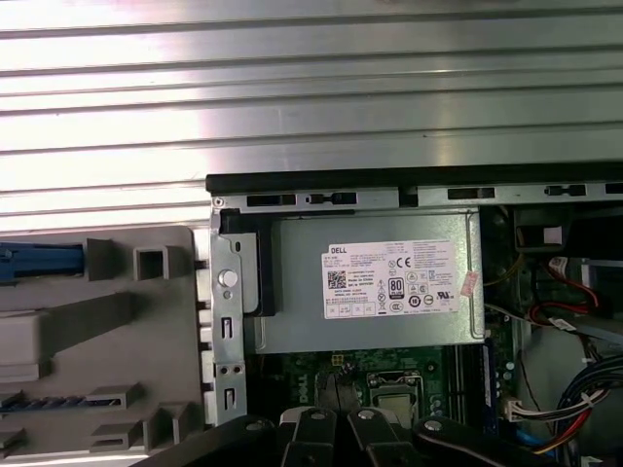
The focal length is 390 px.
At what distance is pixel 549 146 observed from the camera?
1.260 ft

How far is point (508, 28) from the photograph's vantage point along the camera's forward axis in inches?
15.23

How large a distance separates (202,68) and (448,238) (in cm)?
29.6

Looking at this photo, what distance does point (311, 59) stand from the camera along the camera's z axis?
0.382 metres

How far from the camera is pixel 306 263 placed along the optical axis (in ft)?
0.721

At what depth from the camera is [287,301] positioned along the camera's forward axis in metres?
0.219

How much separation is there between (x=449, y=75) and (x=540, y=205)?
21.9 cm

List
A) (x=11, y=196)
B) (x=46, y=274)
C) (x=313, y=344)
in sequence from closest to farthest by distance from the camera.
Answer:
(x=313, y=344) < (x=46, y=274) < (x=11, y=196)

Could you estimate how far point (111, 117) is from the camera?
376 mm

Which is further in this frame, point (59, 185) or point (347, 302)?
point (59, 185)

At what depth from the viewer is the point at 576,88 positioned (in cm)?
38.6

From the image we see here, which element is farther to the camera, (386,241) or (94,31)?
(94,31)

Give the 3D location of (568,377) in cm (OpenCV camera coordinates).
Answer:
(24.8, 13.6, 36.8)

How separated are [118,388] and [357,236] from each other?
11.11 inches

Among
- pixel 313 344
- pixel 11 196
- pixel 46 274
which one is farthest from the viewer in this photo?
pixel 11 196

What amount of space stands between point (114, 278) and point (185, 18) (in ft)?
0.868

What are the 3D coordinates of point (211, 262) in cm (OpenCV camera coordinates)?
(-5.3, 1.3, 20.6)

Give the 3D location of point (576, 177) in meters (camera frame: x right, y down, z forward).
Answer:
(0.149, -0.034, 0.214)

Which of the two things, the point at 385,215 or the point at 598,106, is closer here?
the point at 385,215

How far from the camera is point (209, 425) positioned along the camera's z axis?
14.42 inches

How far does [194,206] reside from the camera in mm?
375

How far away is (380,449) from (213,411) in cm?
32.2

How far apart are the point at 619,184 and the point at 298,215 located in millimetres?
184
